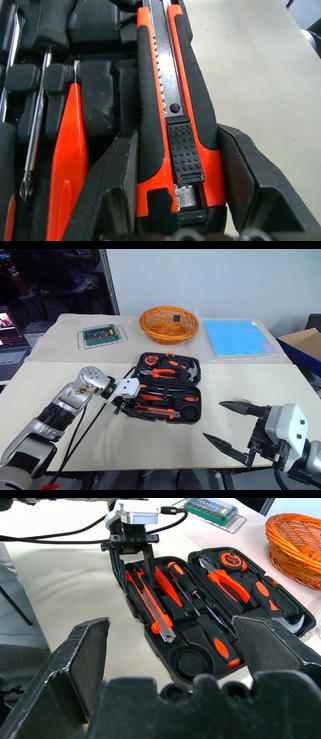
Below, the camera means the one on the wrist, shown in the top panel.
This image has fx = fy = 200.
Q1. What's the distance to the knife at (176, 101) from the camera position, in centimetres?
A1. roughly 10.4 centimetres

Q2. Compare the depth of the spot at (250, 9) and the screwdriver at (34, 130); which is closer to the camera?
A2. the screwdriver at (34, 130)

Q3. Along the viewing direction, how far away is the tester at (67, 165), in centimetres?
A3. roughly 9.2 centimetres

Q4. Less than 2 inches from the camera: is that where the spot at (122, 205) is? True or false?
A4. false

